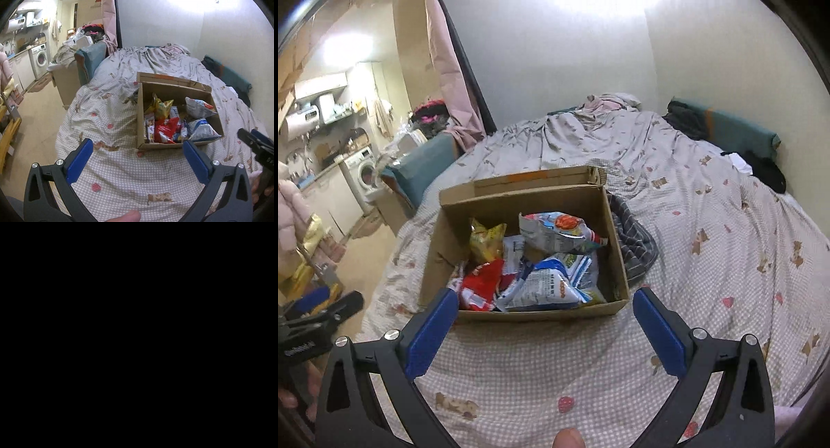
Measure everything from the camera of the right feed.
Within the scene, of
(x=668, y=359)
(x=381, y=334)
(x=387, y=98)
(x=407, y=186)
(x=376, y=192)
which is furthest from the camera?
(x=387, y=98)

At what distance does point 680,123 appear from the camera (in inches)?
38.16

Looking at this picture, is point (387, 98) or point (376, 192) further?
point (387, 98)

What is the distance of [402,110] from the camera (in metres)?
2.399

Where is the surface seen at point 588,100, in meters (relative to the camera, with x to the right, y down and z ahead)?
(0.320, -0.961, 1.358)

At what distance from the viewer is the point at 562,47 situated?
1193mm

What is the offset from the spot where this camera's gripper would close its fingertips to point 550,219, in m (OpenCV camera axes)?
(0.006, -0.050, 0.161)

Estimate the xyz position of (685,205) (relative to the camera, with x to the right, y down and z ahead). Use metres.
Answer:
(0.334, -0.056, 0.426)

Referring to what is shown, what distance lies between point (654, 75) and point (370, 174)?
11.079 ft

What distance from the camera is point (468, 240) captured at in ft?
1.408

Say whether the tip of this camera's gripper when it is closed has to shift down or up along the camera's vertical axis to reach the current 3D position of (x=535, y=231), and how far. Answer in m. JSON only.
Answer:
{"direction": "up", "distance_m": 0.034}

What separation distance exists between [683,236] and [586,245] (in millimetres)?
226

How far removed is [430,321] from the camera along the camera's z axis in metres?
0.076

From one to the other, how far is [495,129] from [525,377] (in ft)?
4.481

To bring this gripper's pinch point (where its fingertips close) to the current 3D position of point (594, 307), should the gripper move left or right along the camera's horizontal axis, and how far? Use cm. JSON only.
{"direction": "right", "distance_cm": 5.5}

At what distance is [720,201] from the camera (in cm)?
41.2

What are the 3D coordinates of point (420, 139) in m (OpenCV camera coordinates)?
(-0.545, -0.395, 0.749)

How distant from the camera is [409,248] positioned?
50.1cm

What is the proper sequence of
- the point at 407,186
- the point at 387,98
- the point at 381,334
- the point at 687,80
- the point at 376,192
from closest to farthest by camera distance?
the point at 381,334 → the point at 407,186 → the point at 376,192 → the point at 687,80 → the point at 387,98

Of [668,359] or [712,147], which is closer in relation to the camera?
[668,359]

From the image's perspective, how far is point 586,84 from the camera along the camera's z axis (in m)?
1.380

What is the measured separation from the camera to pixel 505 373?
240mm

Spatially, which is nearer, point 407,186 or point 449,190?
point 449,190

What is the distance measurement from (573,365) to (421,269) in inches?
14.92

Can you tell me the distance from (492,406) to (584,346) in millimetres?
155

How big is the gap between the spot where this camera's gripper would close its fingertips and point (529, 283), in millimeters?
126

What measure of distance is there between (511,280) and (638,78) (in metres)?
1.872
